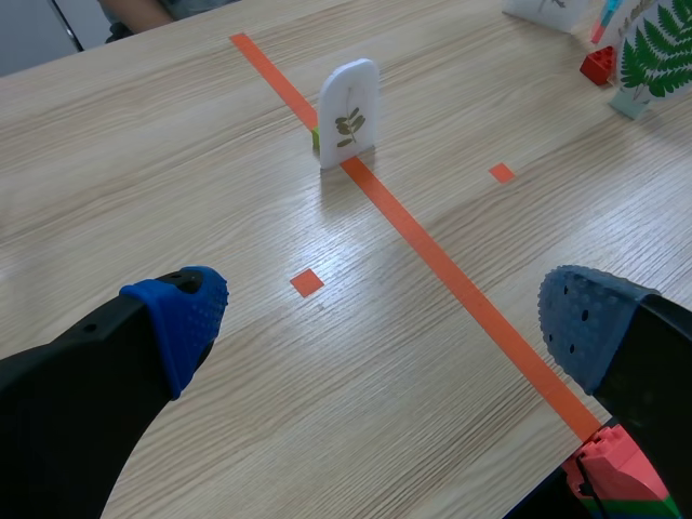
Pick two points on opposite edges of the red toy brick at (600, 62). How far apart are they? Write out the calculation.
Physical size ≈ 4.3 cm
Edge pixels: (591, 79), (609, 47)
Apparent size = √((609 − 591)² + (79 − 47)²) = 37 px
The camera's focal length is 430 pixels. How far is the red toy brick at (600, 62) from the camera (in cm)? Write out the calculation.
Distance = focal length × physical size / apparent size = 430 × 4.3 / 37 = 50.0 cm
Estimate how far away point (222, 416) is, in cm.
29.1
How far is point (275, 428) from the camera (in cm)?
28.8
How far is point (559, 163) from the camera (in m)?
0.42
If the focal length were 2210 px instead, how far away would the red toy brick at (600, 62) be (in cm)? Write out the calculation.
Distance = focal length × physical size / apparent size = 2210 × 4.3 / 37 = 256.8 cm
